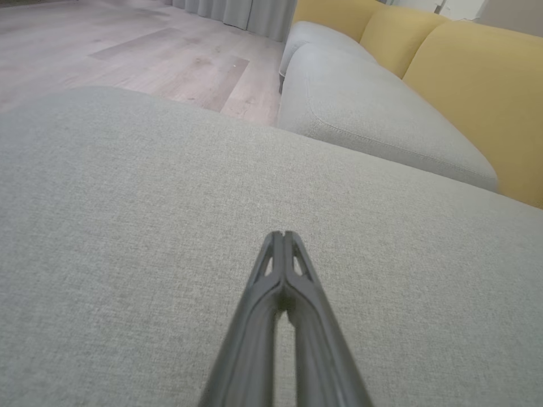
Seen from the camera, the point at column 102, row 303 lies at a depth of 159 millimeters.
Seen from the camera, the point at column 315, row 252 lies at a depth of 225 millimeters.
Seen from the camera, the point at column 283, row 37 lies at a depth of 3406 millimeters.
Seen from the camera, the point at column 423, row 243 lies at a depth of 269 millimeters.
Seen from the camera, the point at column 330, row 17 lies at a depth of 2483 millimeters.
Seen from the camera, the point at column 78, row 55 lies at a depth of 1407 millimeters.
